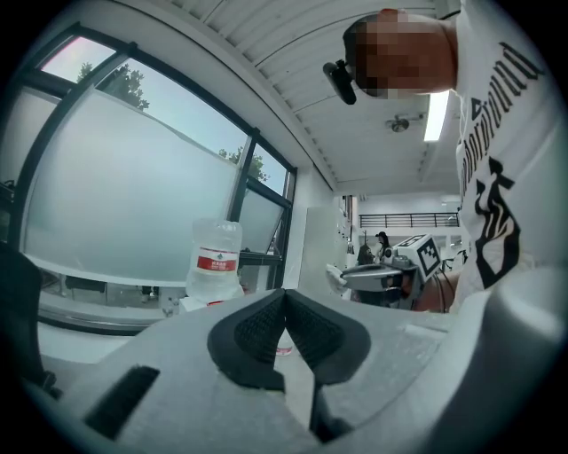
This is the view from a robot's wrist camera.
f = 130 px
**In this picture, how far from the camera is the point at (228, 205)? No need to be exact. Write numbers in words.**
One hundred twenty-nine centimetres.

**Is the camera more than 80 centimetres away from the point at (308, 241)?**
Yes.

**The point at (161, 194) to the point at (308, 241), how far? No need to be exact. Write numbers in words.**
One hundred sixty-six centimetres.

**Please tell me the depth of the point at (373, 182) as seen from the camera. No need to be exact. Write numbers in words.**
Two hundred fifty-six centimetres.

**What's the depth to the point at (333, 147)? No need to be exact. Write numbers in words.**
One hundred ninety-six centimetres.

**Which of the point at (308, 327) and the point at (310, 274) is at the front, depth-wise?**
The point at (308, 327).

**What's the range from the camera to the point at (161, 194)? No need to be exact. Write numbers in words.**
Eighty centimetres.

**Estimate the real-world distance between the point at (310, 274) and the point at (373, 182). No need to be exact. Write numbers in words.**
Two hundred forty-five centimetres.

